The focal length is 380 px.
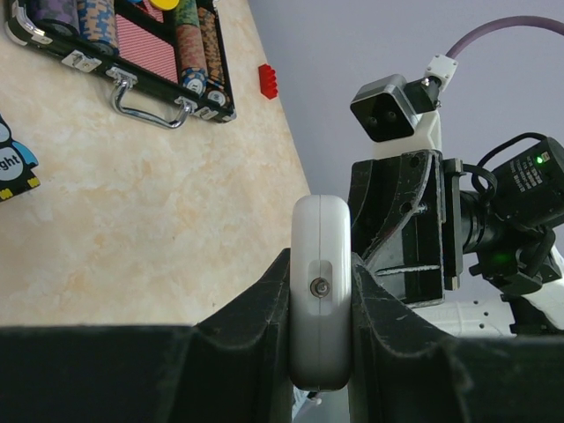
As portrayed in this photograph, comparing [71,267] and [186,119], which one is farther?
[186,119]

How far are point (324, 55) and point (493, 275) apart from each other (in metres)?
0.65

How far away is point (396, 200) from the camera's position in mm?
239

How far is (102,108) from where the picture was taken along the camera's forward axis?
1.460 feet

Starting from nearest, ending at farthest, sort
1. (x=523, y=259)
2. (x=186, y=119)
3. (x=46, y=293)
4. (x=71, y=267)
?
1. (x=523, y=259)
2. (x=46, y=293)
3. (x=71, y=267)
4. (x=186, y=119)

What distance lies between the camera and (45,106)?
1.278ft

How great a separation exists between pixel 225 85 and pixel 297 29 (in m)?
0.35

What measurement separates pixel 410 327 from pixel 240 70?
2.352 ft

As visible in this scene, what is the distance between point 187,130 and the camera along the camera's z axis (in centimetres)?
55.4

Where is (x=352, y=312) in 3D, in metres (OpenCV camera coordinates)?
(0.020, 0.028, 0.104)

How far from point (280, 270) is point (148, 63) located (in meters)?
0.45

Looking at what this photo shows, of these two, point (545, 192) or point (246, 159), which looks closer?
point (545, 192)

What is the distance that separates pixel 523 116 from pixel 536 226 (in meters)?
0.52

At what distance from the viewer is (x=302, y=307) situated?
0.332 ft

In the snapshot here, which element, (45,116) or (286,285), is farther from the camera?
(45,116)

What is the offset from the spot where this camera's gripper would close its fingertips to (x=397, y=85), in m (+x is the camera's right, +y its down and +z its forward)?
(0.066, -0.107, 0.109)

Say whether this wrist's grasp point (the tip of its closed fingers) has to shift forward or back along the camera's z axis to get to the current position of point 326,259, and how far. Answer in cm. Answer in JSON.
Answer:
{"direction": "back", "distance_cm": 4.4}

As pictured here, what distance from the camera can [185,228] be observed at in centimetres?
50.1

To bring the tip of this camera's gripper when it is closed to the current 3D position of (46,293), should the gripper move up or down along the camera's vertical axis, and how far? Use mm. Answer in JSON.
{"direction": "down", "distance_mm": 51}

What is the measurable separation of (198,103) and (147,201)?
15.9cm

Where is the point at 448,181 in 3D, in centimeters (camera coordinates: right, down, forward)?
(11.3, -2.1, 24.8)

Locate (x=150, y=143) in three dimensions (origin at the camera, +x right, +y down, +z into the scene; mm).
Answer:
(-162, -85, 490)

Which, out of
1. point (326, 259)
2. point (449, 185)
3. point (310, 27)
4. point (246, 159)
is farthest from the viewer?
point (310, 27)

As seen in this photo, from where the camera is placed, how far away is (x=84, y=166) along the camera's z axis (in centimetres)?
40.7

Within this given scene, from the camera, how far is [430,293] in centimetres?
23.6

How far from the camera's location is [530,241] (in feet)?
1.00

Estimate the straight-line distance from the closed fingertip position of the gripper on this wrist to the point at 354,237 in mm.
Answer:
111
